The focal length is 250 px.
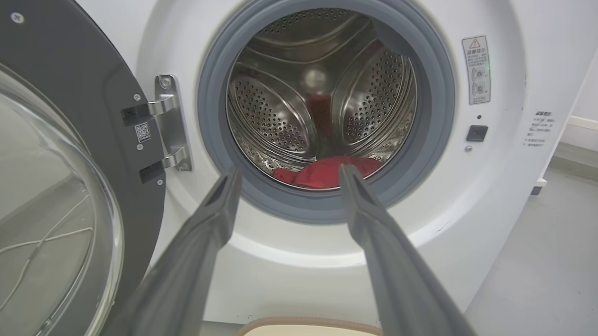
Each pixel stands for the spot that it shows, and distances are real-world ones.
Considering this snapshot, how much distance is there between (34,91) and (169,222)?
0.269 metres

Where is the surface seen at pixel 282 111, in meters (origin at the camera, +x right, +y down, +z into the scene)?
(-0.051, -0.167, 0.731)

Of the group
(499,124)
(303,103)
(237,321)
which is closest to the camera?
(499,124)

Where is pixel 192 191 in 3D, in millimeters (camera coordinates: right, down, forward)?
(-174, 38, 401)

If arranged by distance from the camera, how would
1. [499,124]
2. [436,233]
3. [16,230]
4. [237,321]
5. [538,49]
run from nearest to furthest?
1. [16,230]
2. [538,49]
3. [499,124]
4. [436,233]
5. [237,321]

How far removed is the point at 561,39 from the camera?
0.252 meters

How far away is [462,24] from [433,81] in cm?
6.6

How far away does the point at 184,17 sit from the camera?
28.0cm

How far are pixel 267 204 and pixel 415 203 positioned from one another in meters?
0.234

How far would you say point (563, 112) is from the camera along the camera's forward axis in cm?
29.1

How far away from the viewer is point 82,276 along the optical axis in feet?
0.810

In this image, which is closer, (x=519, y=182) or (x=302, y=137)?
(x=519, y=182)

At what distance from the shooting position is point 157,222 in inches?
13.17

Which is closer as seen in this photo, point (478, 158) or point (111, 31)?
point (111, 31)

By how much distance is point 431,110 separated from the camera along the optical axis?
32.0 centimetres

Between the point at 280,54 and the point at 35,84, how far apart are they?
0.535 meters

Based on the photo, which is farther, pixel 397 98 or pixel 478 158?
pixel 397 98

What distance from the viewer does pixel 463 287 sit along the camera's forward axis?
0.455 metres

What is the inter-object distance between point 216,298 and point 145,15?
0.503 meters

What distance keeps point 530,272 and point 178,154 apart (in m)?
0.967

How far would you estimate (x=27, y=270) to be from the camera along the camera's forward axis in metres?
0.222

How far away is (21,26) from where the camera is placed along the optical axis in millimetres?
169

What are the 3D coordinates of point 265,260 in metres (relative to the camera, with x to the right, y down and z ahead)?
(-0.059, 0.164, 0.442)
